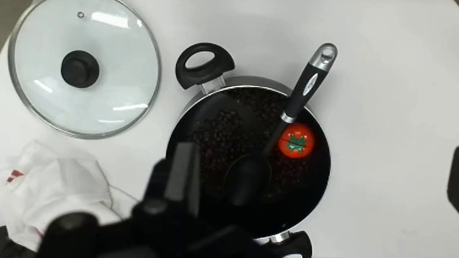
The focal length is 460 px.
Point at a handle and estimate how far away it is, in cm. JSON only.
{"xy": [192, 76], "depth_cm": 64.6}
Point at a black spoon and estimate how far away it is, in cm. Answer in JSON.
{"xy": [248, 176], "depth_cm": 70.3}
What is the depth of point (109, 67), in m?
0.761
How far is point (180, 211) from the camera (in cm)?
11.3
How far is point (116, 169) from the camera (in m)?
0.813
